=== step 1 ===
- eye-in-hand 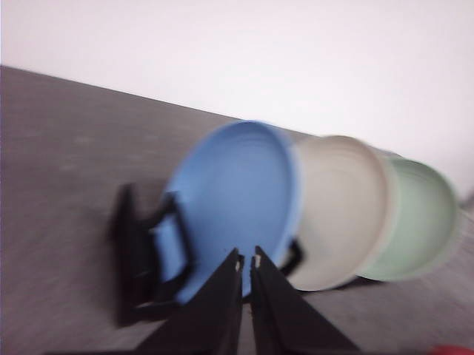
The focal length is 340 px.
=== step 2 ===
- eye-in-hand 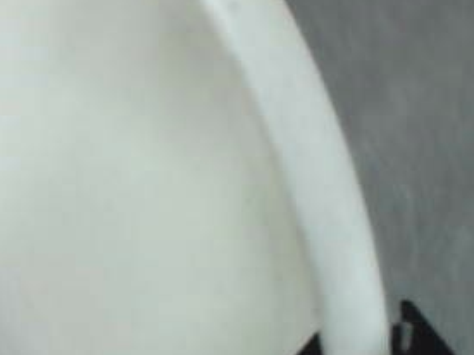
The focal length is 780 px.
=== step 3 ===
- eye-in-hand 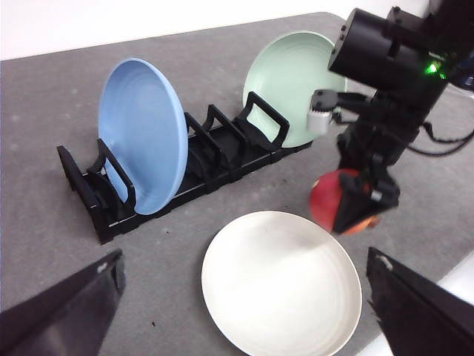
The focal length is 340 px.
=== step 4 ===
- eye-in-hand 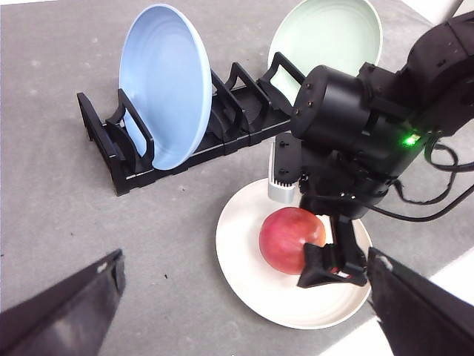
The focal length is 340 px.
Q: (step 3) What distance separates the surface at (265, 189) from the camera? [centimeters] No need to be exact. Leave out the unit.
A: 55
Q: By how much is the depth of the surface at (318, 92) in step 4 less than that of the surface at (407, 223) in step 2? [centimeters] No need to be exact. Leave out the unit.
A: 5
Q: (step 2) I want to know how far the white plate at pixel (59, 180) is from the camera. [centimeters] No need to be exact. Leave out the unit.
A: 18
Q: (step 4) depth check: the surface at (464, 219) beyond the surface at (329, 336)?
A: Yep
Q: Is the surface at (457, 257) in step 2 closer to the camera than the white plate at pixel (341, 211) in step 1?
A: Yep
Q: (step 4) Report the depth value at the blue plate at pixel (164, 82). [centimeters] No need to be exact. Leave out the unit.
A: 46
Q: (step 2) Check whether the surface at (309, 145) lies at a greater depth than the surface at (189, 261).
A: Nope
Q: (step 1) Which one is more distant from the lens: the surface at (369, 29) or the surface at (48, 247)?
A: surface at (369, 29)
